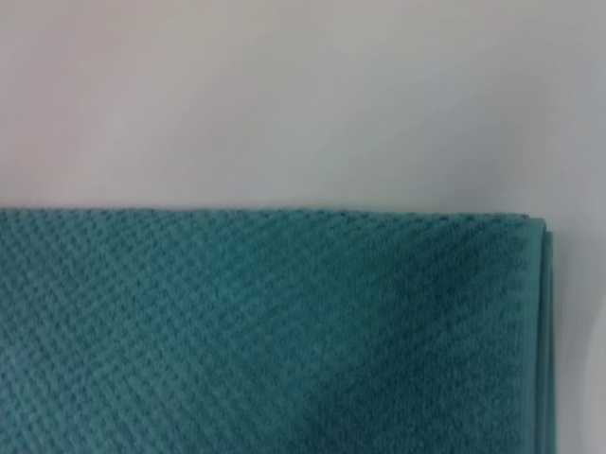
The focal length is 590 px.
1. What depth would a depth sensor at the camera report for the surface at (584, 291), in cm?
~26.6 centimeters
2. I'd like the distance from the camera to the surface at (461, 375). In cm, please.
~26.3 centimeters
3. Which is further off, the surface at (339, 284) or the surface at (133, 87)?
the surface at (133, 87)
